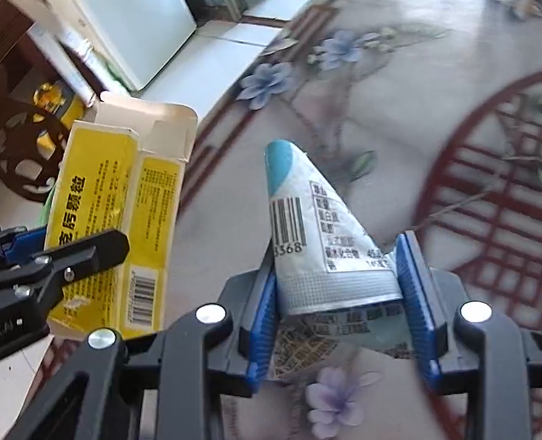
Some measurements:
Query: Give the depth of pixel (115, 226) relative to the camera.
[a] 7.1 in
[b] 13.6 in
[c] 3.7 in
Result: [a]
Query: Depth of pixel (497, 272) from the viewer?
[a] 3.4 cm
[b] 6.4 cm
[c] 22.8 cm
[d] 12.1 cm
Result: [c]
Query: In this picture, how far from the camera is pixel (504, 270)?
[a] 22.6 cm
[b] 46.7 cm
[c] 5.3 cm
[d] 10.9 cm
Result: [a]
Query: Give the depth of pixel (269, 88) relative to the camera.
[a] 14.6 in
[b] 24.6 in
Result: [a]
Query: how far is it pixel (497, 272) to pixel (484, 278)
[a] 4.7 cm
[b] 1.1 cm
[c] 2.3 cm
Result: [b]
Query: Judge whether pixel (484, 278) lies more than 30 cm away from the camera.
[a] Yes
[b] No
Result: [b]
